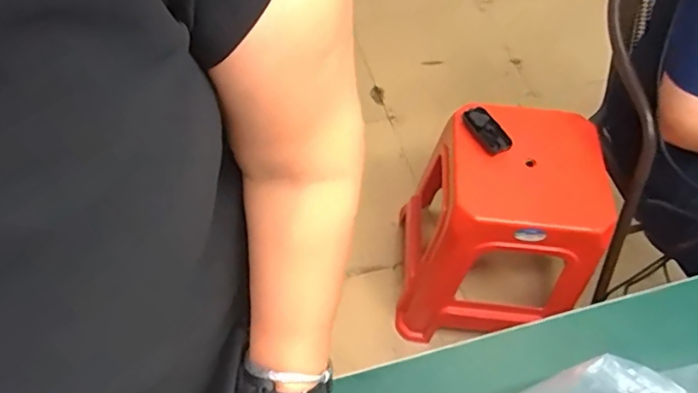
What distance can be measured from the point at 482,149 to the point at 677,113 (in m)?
0.329

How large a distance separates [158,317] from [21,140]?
0.462ft

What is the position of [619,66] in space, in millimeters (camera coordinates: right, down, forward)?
(508, -245, 1014)

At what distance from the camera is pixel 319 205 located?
1.078 feet

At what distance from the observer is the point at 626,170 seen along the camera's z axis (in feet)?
3.640

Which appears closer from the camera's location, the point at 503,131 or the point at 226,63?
the point at 226,63

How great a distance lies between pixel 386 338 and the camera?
53.32 inches

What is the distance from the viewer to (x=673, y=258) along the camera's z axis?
0.994 m

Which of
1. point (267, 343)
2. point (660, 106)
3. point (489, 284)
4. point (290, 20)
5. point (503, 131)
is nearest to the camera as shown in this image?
point (290, 20)

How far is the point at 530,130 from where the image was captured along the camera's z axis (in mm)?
1066

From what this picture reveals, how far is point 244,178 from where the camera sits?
356 mm

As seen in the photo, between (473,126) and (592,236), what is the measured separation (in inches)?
11.75

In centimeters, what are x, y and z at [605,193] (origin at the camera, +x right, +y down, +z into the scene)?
(48.2, -0.6, 101.3)

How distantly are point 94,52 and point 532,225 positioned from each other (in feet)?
2.943

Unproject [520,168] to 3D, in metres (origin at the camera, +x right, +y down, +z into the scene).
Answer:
(0.330, -0.053, 1.033)

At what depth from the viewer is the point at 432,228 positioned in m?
1.546

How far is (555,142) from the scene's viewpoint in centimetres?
106.0

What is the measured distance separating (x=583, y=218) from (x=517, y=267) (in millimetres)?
444

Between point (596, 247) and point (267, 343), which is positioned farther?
point (596, 247)

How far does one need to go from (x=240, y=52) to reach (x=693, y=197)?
0.778 m

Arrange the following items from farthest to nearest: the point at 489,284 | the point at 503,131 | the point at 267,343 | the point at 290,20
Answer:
the point at 489,284 → the point at 503,131 → the point at 267,343 → the point at 290,20

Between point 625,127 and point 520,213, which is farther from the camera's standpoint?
point 625,127

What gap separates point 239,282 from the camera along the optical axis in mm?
386
